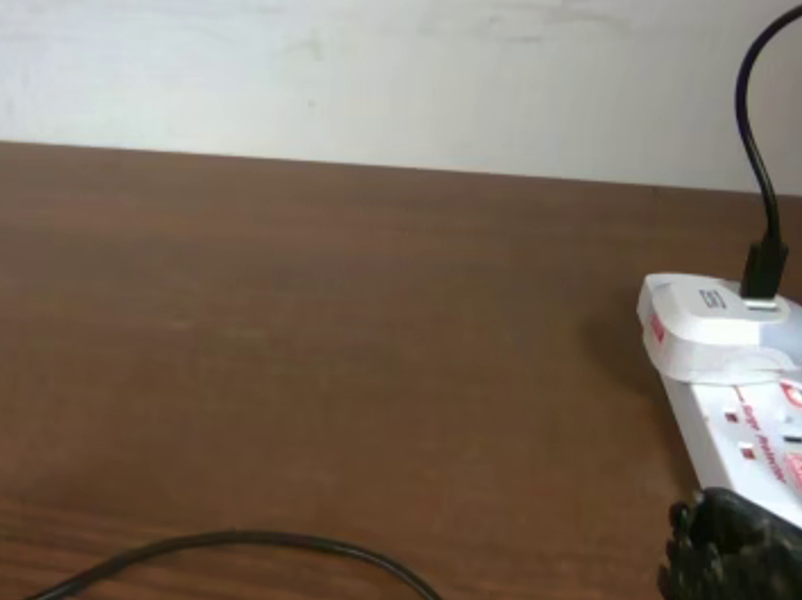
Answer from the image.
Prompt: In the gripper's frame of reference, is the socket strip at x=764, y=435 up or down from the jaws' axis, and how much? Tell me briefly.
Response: Go 13.5 cm down.

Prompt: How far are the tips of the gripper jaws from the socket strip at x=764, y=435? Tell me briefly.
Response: The gap is 29.4 cm.

